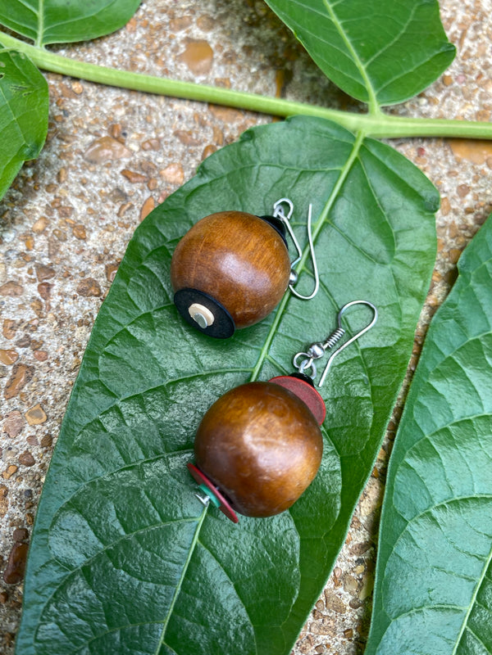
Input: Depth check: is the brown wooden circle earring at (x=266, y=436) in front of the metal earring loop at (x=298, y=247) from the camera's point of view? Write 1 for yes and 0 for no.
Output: 1
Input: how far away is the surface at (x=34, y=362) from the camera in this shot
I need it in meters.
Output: 0.197 meters
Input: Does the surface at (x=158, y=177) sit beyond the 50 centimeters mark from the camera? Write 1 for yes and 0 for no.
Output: 0
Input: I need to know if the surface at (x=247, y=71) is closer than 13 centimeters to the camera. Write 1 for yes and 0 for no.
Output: 0
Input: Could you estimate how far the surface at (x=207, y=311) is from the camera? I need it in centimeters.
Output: 17.7 centimeters
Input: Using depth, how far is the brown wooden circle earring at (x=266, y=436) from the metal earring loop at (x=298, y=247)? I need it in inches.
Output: 1.9 inches
